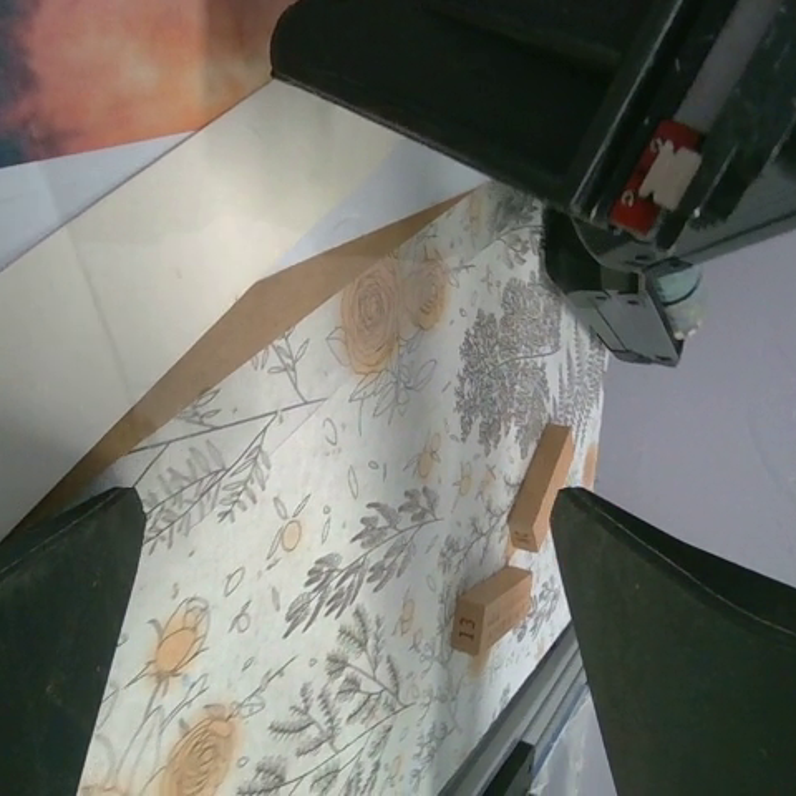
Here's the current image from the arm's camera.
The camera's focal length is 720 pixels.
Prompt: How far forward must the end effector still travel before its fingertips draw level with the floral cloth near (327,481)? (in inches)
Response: 1.7 inches.

